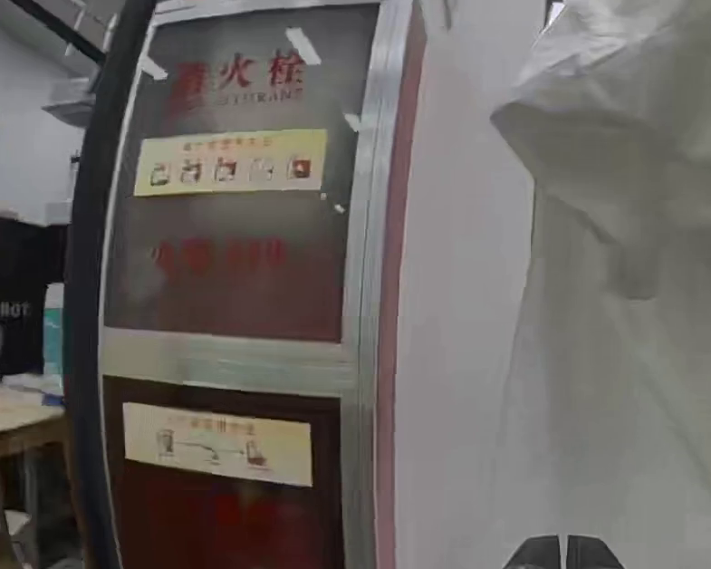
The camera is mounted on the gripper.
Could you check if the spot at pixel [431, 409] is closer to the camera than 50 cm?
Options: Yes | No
No
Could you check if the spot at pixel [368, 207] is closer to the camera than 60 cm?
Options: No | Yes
No
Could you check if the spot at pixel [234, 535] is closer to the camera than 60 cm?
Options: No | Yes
No
